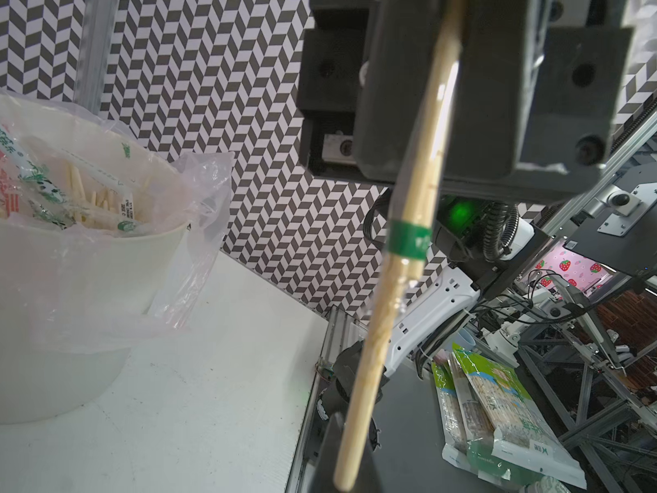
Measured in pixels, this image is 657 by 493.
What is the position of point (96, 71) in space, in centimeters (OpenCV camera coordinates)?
(-47.6, -33.5, 59.5)

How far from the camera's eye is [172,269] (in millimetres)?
266

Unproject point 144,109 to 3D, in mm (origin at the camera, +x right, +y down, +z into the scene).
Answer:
(-401, -278, 625)

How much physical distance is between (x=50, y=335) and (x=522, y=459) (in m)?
0.712

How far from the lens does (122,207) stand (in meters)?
0.302

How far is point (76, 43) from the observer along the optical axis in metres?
0.548

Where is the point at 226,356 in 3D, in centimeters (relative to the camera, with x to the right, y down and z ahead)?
(-17.7, 18.1, 46.9)

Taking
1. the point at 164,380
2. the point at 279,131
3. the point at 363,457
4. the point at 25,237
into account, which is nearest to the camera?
the point at 363,457

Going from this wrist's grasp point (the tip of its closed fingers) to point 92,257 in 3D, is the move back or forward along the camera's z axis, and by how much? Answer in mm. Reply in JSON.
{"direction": "forward", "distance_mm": 108}

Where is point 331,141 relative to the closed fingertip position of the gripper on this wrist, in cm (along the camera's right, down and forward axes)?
(0.1, -9.6, 2.3)

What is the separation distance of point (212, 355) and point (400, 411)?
0.395 m

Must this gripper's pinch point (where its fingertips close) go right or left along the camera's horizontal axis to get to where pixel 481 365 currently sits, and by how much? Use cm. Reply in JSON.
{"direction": "right", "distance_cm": 37.5}

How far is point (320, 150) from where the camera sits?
0.116m

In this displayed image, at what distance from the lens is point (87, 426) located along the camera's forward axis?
0.304m

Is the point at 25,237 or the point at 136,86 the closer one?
the point at 25,237

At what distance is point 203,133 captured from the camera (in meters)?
0.626

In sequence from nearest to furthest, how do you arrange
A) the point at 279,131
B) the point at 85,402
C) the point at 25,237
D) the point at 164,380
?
the point at 25,237
the point at 85,402
the point at 164,380
the point at 279,131

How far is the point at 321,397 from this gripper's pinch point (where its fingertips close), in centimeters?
43.9

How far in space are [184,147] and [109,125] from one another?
0.361 m

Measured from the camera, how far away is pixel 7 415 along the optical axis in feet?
0.880

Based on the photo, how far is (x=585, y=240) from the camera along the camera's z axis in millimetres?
603

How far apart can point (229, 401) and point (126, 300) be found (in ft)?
0.837

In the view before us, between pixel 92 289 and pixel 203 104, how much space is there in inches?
20.09

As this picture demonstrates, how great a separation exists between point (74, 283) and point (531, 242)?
49.8 cm

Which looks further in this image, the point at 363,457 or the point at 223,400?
the point at 223,400

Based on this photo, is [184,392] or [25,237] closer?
[25,237]

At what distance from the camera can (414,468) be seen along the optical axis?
1.537 ft
